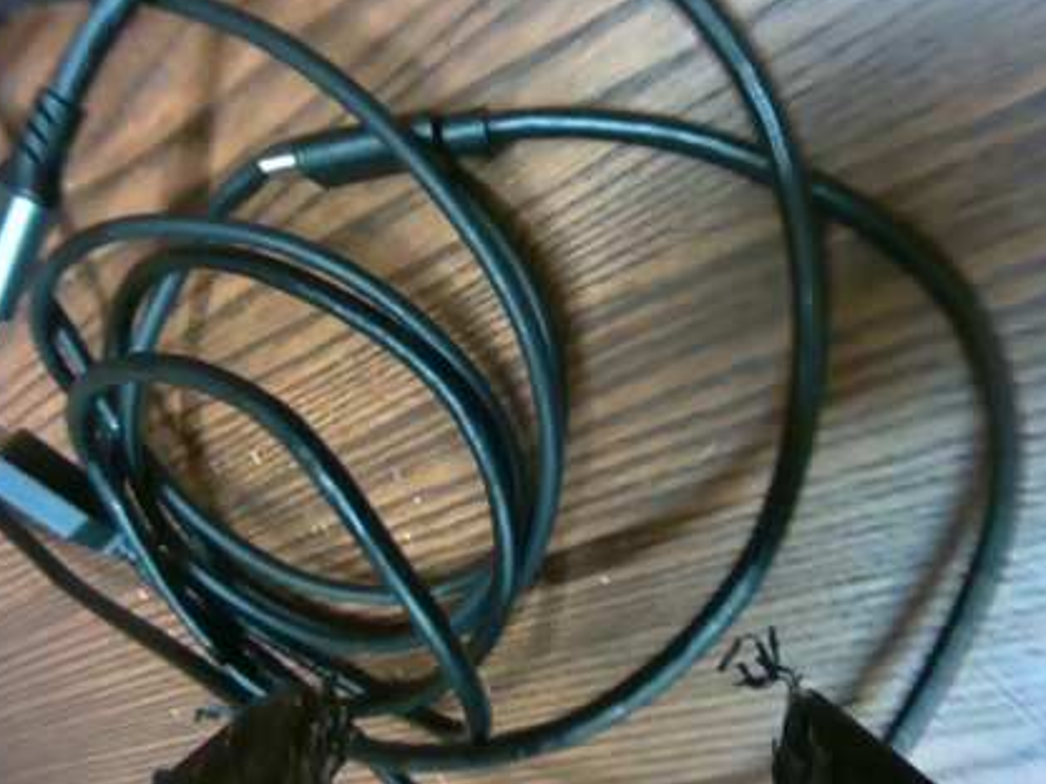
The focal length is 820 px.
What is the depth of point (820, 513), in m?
0.132
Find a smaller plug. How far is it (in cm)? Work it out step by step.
Pixel: (26, 473)
Edges: (7, 503), (44, 443)
Size in the image = √((44 - 7)² + (503 - 443)²) = 70 px
Real size ≈ 1.4 cm
Distance from the camera = focal length × real size / size in the image = 820 × 1.4 / 70 = 16.4 cm
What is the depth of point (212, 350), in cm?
16.8
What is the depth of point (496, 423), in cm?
13.6
